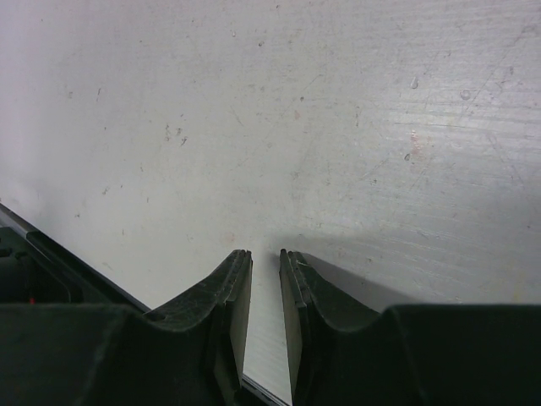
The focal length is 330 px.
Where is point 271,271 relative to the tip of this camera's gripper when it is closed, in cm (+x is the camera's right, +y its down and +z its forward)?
(0.4, 1.5, 1.0)

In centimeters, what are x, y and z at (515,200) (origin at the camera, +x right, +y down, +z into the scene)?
(7.6, 0.0, 10.1)

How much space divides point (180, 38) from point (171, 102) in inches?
1.50

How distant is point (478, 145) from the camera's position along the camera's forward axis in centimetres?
10.7

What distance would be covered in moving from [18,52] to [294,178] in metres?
0.397

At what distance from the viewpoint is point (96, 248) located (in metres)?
0.266

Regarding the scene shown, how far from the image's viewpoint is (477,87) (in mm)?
107

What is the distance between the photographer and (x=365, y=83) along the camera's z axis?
13.0cm

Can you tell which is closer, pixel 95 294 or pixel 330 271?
pixel 330 271

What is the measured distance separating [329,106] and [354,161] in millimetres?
26

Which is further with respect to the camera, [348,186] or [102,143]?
[102,143]

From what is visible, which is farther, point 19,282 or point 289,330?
point 19,282

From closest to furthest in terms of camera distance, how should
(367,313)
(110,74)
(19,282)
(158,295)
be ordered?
(367,313) → (158,295) → (110,74) → (19,282)

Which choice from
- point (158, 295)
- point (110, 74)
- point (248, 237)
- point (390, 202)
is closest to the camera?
point (390, 202)

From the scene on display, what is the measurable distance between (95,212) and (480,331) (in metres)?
0.284

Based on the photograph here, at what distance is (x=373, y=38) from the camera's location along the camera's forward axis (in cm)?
12.7

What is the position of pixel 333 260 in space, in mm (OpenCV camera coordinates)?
(27, 24, 139)

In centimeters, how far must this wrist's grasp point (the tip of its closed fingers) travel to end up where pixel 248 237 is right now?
2.0

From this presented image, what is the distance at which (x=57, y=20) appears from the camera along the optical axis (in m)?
0.305

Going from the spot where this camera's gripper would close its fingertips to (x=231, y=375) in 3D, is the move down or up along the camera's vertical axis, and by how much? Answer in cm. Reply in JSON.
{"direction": "down", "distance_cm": 3.1}

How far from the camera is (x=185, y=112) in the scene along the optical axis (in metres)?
0.196

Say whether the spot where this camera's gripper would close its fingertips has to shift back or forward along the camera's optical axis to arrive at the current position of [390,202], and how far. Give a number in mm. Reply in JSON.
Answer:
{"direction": "back", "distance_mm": 25}

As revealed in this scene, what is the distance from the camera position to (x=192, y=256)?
0.637ft

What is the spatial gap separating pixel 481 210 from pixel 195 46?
0.544ft

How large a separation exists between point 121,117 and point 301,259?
0.183m

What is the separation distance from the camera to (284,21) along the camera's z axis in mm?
152

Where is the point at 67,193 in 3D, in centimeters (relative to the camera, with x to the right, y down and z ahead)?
(-18.2, -0.8, 29.8)
